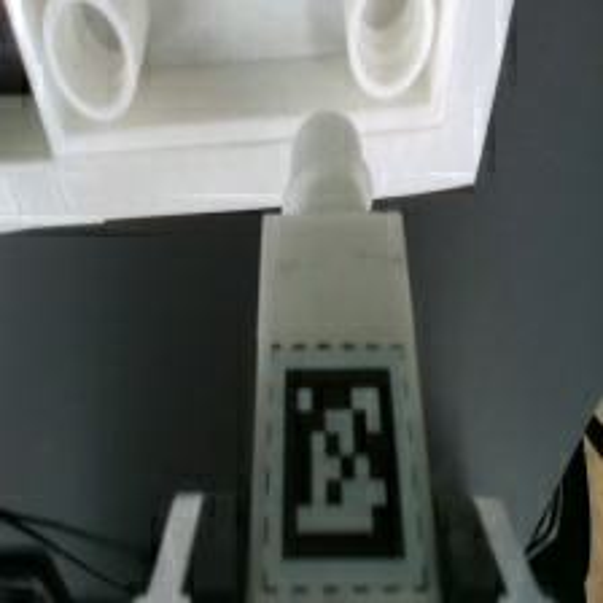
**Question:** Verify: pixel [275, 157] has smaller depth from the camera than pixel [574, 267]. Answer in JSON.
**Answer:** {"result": true}

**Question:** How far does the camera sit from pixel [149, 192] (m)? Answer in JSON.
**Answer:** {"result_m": 0.193}

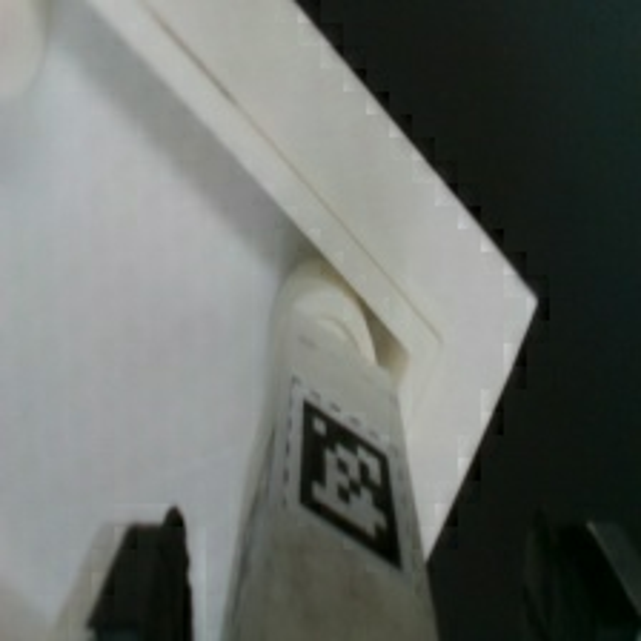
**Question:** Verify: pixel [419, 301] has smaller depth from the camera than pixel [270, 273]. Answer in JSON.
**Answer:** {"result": true}

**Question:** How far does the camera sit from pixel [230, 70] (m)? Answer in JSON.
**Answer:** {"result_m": 0.118}

